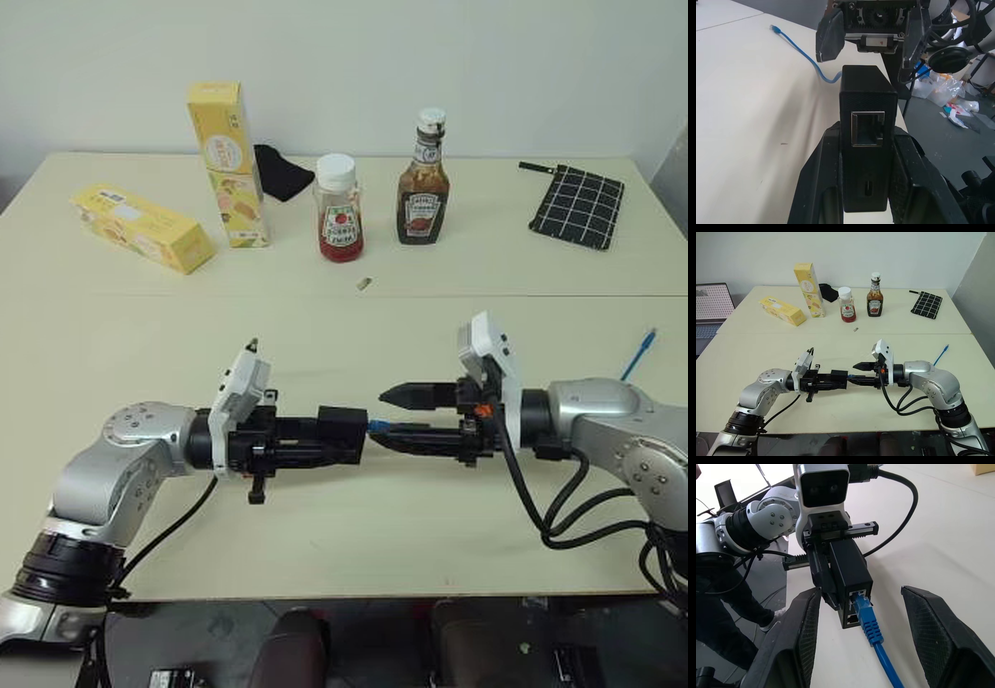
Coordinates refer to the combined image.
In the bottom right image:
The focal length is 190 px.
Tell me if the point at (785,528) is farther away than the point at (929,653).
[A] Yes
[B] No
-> A
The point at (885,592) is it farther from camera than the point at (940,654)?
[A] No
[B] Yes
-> B
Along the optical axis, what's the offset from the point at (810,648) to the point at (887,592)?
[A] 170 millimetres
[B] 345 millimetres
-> A
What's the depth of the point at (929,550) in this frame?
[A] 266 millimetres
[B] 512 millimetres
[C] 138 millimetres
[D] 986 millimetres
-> A
